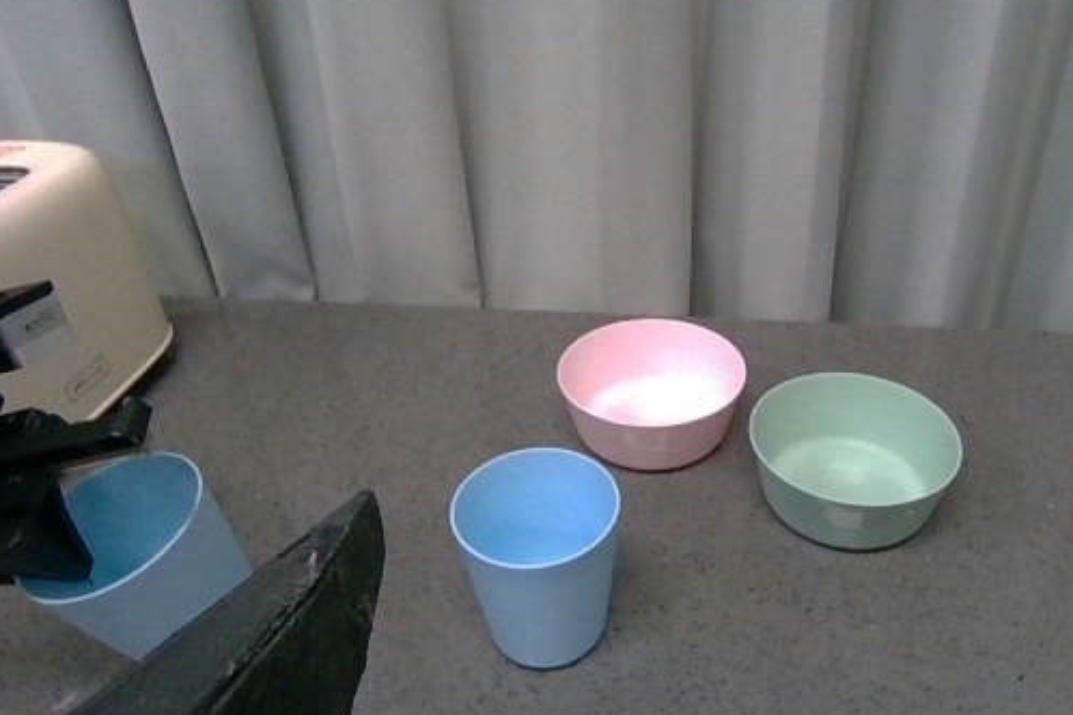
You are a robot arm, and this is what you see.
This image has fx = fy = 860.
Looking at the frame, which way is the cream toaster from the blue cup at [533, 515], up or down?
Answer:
up
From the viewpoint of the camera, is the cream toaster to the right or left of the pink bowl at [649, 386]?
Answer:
left
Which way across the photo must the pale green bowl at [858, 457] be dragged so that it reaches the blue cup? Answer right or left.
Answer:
left
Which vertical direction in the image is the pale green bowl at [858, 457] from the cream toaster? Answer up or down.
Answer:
down
